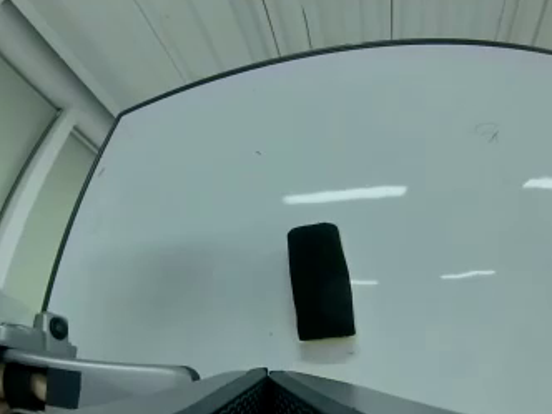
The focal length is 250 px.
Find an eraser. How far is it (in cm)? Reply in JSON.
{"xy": [321, 281], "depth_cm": 24.3}
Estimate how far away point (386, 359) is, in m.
0.201
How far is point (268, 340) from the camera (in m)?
0.243
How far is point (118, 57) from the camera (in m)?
1.252
